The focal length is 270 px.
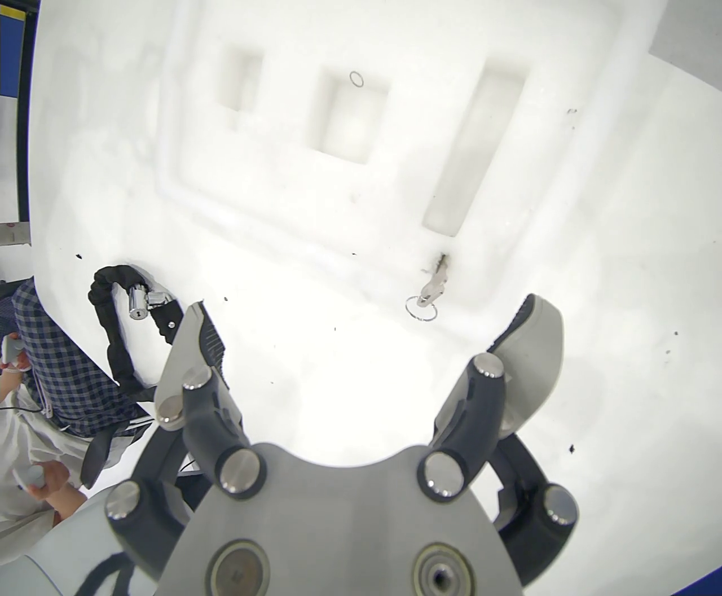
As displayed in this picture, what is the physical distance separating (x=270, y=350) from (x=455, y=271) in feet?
0.704

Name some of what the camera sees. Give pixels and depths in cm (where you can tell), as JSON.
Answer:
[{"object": "small silver key", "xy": [434, 283], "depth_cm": 17.1}, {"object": "thin wire ring", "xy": [421, 309]}]

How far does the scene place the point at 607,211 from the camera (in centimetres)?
15.7

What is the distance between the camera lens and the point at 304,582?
43 mm

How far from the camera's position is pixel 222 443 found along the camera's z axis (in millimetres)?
67

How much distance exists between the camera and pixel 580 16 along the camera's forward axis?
0.111 m

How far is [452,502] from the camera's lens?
55mm

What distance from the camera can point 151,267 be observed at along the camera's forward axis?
1.101 feet

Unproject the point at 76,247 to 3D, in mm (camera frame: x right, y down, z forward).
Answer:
(-420, -62, 394)

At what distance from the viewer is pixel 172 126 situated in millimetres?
221

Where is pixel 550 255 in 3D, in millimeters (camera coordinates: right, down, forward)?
(135, -22, 176)

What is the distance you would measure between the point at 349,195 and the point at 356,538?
17.5 cm

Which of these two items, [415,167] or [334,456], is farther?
[334,456]

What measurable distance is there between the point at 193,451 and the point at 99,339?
0.526 m

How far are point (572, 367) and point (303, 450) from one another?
0.288m

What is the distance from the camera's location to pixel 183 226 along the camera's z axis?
0.975 ft

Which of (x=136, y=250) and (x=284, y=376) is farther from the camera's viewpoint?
(x=136, y=250)

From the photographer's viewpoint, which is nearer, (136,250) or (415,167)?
(415,167)
